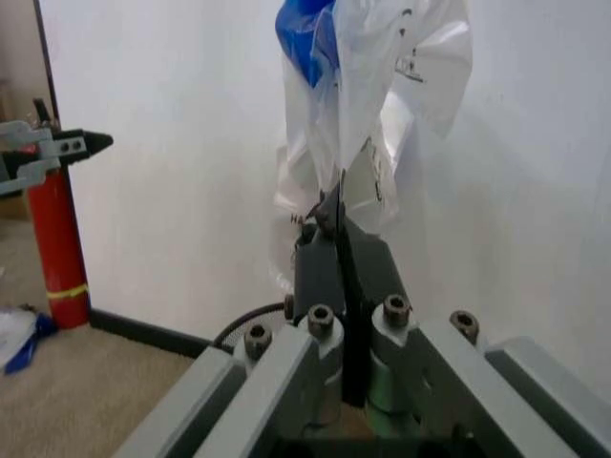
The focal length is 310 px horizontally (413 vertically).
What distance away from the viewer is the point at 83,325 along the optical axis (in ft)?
3.13

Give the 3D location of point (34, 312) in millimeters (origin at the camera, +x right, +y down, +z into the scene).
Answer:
(-830, 192, 955)

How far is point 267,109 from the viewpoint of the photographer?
0.62 metres

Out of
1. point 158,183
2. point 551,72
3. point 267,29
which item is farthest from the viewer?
point 158,183

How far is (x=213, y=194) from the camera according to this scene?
70.4 cm

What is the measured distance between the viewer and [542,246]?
0.51 meters

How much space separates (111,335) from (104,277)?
0.443 feet

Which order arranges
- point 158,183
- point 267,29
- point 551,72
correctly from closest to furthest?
point 551,72
point 267,29
point 158,183

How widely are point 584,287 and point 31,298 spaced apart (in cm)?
159.6

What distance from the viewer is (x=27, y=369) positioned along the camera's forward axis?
794 millimetres

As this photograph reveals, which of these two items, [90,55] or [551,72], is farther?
[90,55]

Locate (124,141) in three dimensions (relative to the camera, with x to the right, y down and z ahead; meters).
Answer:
(-0.443, -0.167, 0.772)

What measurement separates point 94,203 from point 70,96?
8.55 inches

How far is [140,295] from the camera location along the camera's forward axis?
849mm

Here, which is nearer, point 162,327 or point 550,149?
point 550,149

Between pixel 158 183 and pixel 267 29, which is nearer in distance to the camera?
pixel 267 29

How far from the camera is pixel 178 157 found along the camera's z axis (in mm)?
721

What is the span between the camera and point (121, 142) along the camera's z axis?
30.53 inches

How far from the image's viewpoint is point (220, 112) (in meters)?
0.66

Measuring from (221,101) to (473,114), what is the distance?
482 mm

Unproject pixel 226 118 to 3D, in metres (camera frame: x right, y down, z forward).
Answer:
(-0.159, -0.178, 0.659)

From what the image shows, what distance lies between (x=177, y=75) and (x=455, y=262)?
0.64 metres

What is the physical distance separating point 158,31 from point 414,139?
0.57 meters
